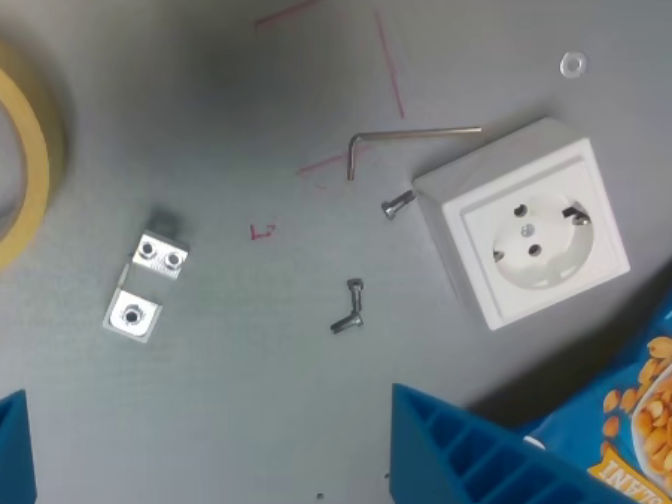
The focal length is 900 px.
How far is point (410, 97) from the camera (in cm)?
38.6
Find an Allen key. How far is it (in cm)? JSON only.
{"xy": [398, 136], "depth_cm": 39.2}
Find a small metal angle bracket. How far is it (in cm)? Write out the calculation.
Position in the image: (146, 288)
Endpoints: (121, 276), (162, 295)
Size in pixels = sqrt((162 - 121)**2 + (295 - 276)**2) = 45 px
Physical size ~ 1.9 cm
Depth = focal length * physical size / size in pixels = 900 * 1.9 / 45 = 38.0 cm
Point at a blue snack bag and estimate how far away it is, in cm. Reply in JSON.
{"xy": [638, 425], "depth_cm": 40.3}
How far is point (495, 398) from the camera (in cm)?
44.2
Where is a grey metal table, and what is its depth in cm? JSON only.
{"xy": [213, 410], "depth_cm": 44.0}
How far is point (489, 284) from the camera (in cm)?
36.7
